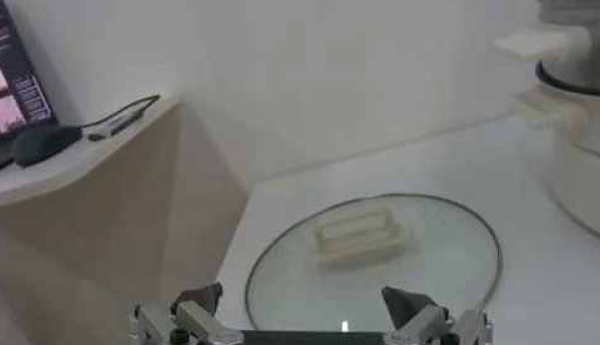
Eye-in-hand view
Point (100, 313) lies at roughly 97.5 centimeters from the camera.
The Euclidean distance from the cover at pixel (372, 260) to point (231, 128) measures 39.8 centimeters.
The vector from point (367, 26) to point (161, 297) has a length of 72.7 centimeters.
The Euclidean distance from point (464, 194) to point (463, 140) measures 16.2 centimeters.
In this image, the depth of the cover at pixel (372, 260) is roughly 46.1 centimeters.
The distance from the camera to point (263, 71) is 70.1 centimeters.
